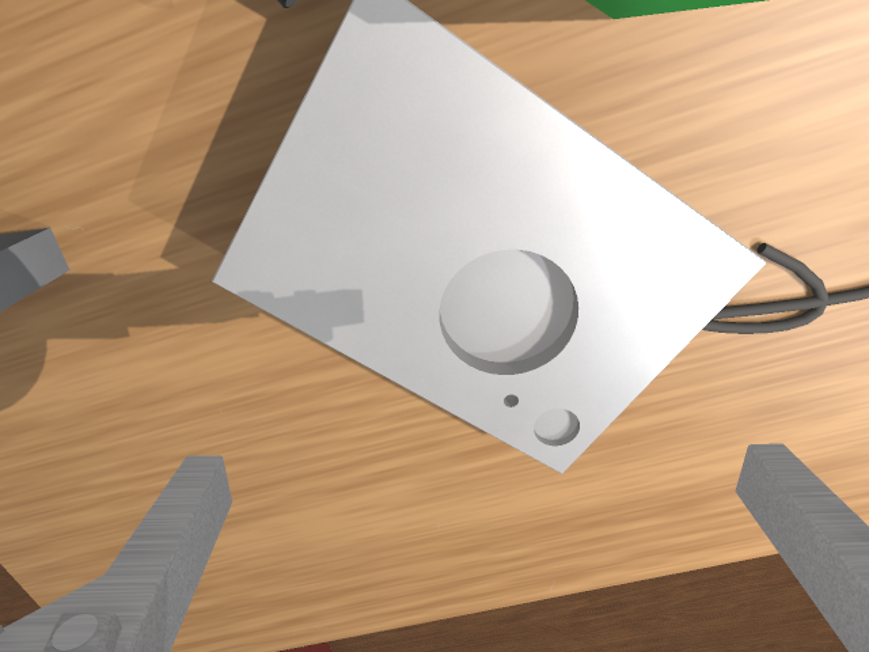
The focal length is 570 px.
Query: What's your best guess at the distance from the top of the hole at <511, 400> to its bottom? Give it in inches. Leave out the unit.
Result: 0.2
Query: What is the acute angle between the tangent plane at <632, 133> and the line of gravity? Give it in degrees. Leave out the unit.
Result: 90
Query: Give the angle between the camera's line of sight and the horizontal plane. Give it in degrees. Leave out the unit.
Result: 63
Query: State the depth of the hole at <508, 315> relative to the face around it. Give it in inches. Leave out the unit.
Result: 0.4
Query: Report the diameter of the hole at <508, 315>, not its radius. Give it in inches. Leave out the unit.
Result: 1.9
